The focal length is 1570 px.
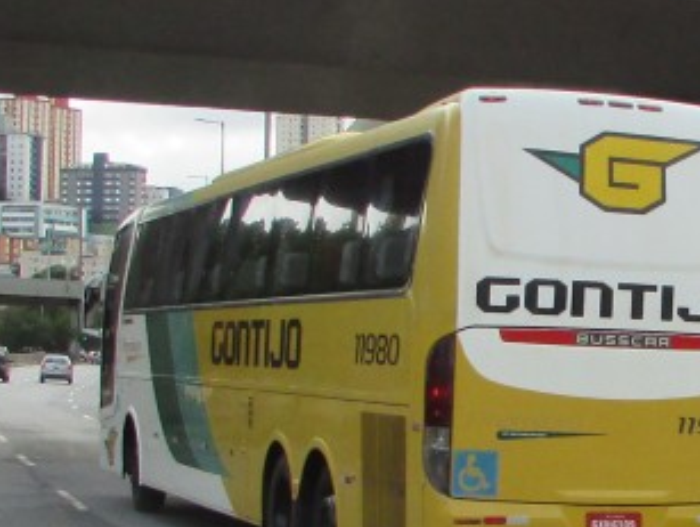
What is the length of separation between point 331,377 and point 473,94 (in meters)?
2.79

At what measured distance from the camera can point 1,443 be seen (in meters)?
31.6

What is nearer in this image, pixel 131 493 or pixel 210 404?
pixel 210 404

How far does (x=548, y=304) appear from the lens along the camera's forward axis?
10636 mm

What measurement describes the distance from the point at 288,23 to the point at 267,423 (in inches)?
603

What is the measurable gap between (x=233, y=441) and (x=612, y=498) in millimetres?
5460

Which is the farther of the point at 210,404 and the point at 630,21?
the point at 630,21

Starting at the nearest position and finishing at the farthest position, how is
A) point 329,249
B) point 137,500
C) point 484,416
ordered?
point 484,416 < point 329,249 < point 137,500

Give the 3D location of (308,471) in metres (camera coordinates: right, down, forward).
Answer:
(-0.34, 1.72, 13.07)

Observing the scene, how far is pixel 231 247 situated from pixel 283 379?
94.5 inches

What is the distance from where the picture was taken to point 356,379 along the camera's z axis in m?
11.9

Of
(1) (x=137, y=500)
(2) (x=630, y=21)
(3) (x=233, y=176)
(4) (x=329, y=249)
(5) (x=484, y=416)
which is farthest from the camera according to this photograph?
(2) (x=630, y=21)

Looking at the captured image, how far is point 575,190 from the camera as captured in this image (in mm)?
10801

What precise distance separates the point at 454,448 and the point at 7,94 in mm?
26551

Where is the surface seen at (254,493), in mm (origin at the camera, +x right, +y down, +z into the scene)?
(-875, 2118, 14566)

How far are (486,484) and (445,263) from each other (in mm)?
1513

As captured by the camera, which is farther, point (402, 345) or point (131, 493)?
point (131, 493)

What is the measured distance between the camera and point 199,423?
16.6m

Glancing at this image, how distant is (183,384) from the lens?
17276mm

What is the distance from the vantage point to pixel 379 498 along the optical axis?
447 inches

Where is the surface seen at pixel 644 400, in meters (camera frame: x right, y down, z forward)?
(2.04, 0.95, 10.78)

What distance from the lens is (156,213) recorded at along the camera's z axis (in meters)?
19.1

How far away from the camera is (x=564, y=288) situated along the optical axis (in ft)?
35.0
